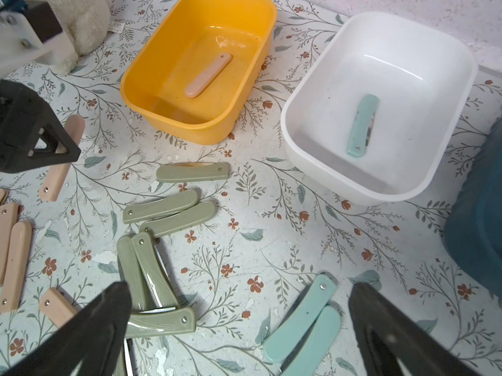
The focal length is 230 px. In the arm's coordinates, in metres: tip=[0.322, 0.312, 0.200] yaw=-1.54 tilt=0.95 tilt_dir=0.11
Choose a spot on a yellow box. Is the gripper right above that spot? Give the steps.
Yellow box: pixel (221, 19)
Where the gripper would land: (258, 295)
Gap right in the image ≈ -0.053 m
Gap up in the image ≈ 0.408 m
Image right, in the arm's axes = (cos(yaw), sin(yaw)) = (cos(-1.54), sin(-1.54)) = (0.031, -1.000)
Image up, in the arm's axes = (-sin(yaw), cos(yaw)) = (1.000, 0.031)
Move = gap right × image right + gap up × image up = -0.053 × (0.031, -1.000) + 0.408 × (1.000, 0.031) = (0.406, 0.066) m
New position = tip + move = (0.322, 0.312) + (0.406, 0.066) = (0.728, 0.378) m
Length of the move = √(0.406² + 0.066²) = 0.411 m
Lined up (within 0.02 m)? 0.411 ≥ 0.02, so no
